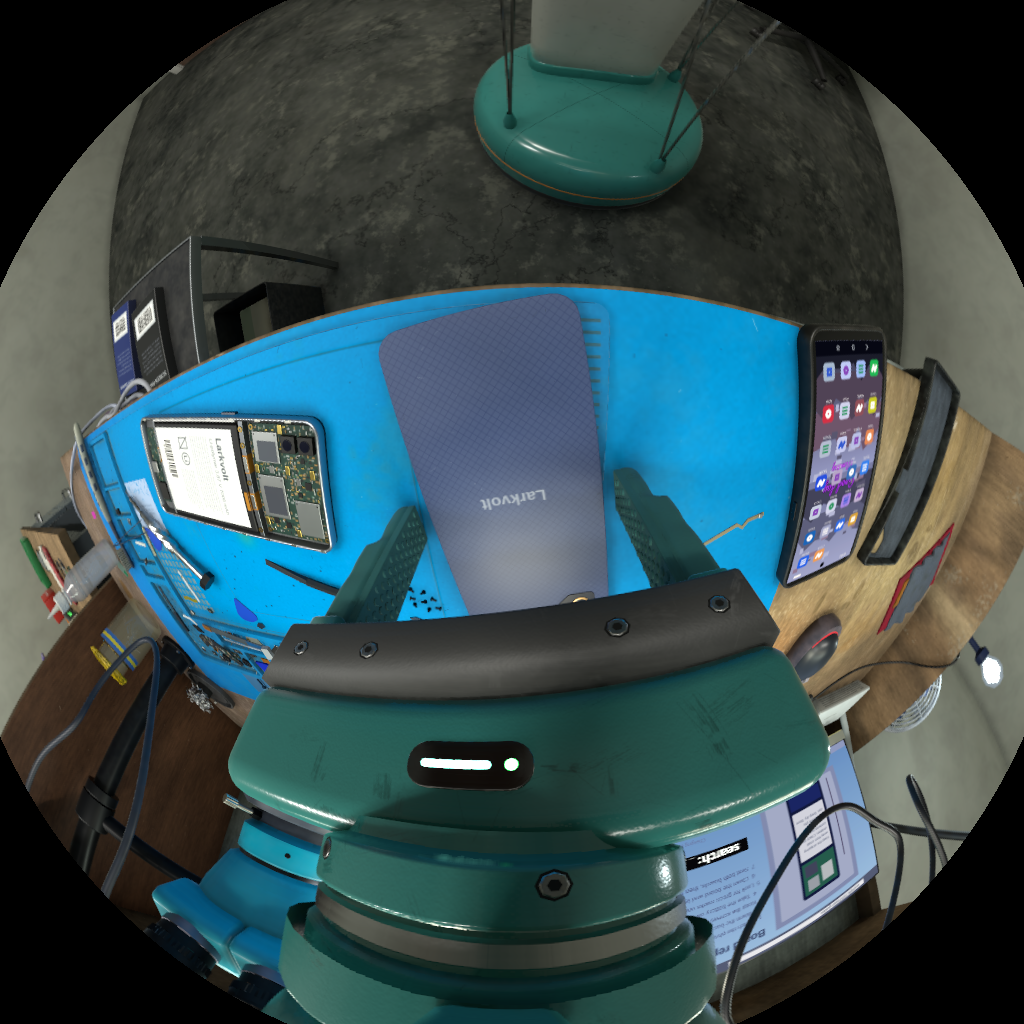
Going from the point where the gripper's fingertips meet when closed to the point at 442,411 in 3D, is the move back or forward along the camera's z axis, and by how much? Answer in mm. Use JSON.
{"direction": "back", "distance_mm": 23}

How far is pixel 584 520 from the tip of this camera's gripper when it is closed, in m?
0.03

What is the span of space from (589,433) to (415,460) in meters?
0.07

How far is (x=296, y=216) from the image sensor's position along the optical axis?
56.1 cm

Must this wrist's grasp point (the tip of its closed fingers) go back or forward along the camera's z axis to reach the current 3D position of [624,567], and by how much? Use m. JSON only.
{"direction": "forward", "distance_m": 0.025}

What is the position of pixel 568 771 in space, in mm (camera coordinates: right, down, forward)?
(8, 35, 36)

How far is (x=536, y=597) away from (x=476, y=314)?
0.461ft

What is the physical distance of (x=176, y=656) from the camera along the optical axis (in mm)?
280

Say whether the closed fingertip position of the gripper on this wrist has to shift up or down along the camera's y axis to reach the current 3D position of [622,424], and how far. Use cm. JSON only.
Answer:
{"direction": "up", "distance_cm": 3.5}

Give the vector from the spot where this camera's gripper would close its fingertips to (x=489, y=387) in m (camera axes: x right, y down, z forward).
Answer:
(-0.010, -0.045, -0.029)

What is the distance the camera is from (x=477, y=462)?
14.0cm

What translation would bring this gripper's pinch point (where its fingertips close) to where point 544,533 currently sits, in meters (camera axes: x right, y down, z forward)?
(0.014, 0.013, 0.005)

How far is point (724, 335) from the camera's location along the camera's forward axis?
4.47 inches

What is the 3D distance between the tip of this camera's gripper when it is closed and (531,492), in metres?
0.01

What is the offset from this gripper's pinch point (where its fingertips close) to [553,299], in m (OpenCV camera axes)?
(0.014, -0.075, -0.047)

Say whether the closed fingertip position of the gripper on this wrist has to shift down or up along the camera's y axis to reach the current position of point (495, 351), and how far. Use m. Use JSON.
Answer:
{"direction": "up", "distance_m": 0.058}

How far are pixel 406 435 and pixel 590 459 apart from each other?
0.08m

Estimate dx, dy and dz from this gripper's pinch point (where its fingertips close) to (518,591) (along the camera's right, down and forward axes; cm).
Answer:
(0.2, 4.5, 2.4)

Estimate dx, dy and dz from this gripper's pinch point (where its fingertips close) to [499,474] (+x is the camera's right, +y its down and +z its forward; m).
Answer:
(-0.007, -0.013, -0.010)

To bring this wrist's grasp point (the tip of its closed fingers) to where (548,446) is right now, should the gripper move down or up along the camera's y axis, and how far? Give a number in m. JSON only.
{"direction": "up", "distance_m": 0.024}
